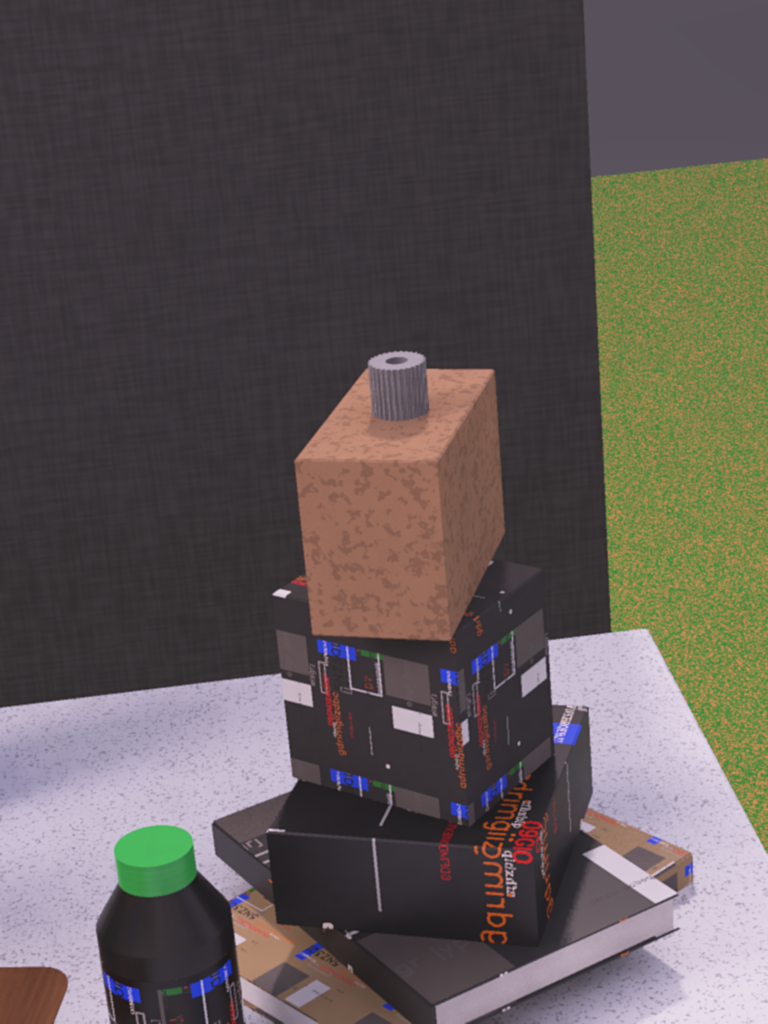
Euclidean the box near (x=423, y=701)–the gear near (x=398, y=386) ... 4.9 inches
the box near (x=423, y=701) depth estimate ... 33.7 inches
the bottle near (x=167, y=936) range from camera ... 31.8 inches
estimated depth of the gear near (x=398, y=386) ... 33.0 inches
camera-to-surface at (x=181, y=873) distance ... 31.9 inches
